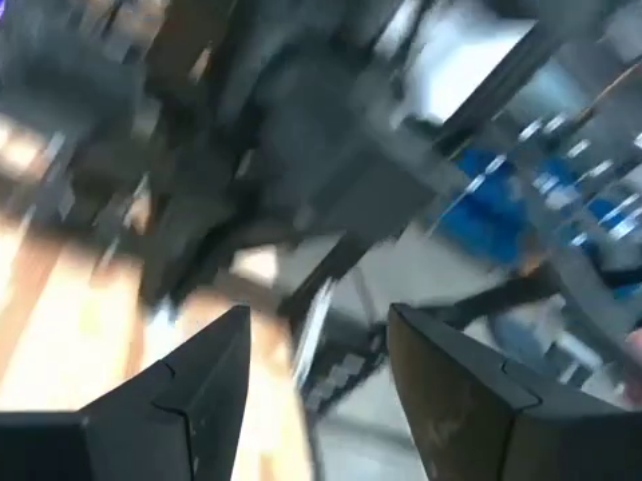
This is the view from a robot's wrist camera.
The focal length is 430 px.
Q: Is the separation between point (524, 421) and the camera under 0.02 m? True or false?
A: False
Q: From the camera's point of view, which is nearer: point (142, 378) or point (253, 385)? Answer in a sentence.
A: When point (142, 378) and point (253, 385) are compared by distance to the camera, the closer is point (142, 378).
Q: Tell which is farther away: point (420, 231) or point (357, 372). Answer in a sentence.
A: Between point (420, 231) and point (357, 372), the object deeper in the scene is point (420, 231).
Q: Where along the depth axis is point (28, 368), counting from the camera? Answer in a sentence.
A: As far as I can tell, point (28, 368) is 0.400 m from the camera.
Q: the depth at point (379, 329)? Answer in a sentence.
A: From the lens, point (379, 329) is about 0.879 m away.
